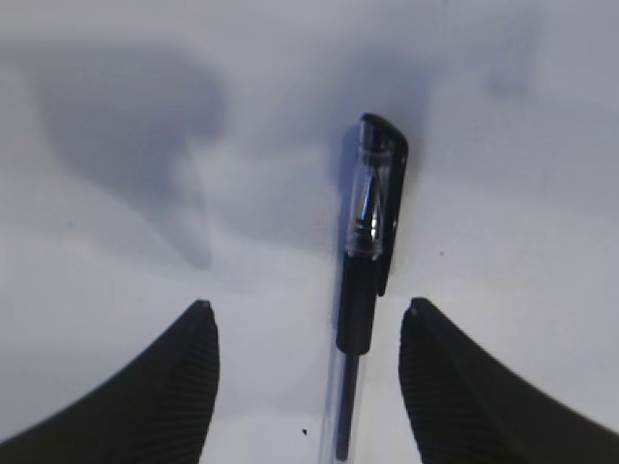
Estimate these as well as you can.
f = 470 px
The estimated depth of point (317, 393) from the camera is 155 mm.
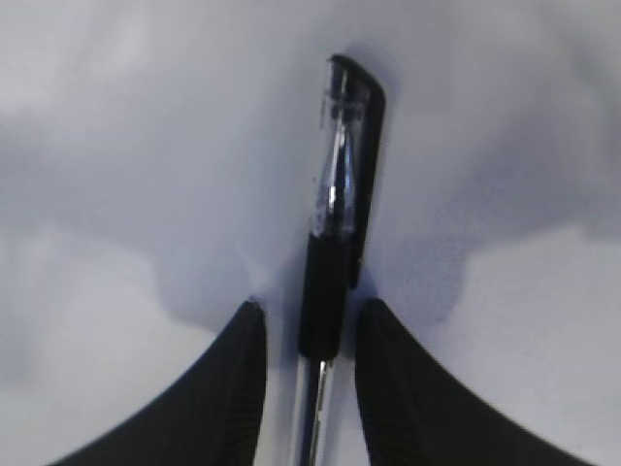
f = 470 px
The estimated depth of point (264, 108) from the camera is 102 mm.
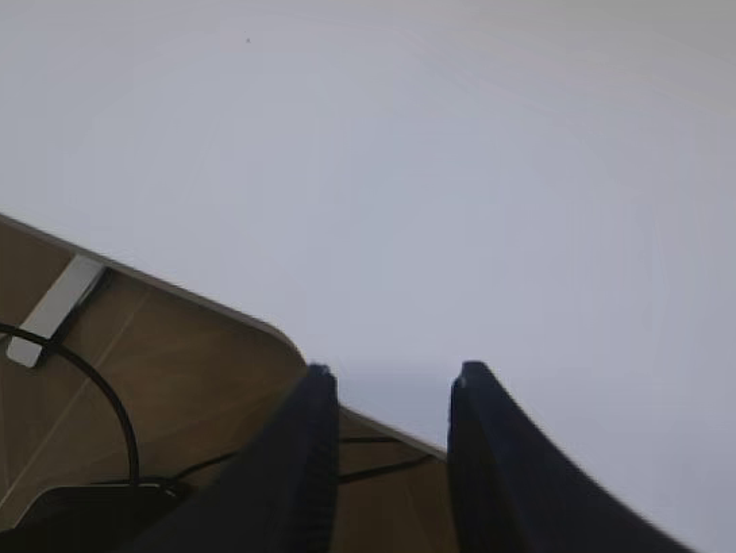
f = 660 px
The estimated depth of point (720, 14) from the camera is 434 mm.
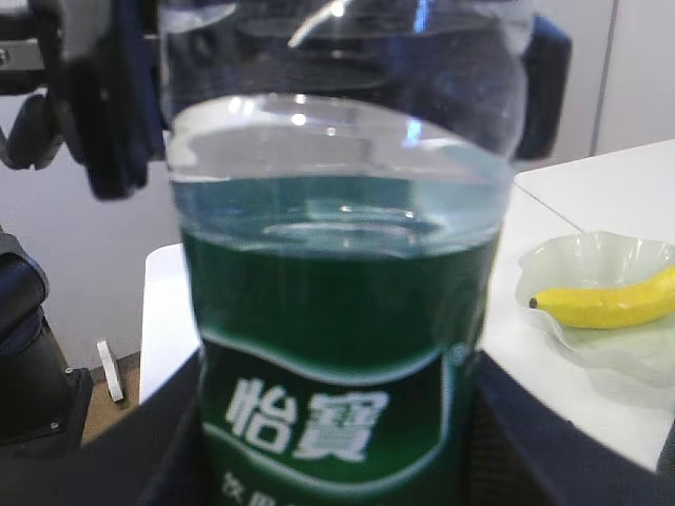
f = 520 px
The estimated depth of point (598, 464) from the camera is 67 mm.
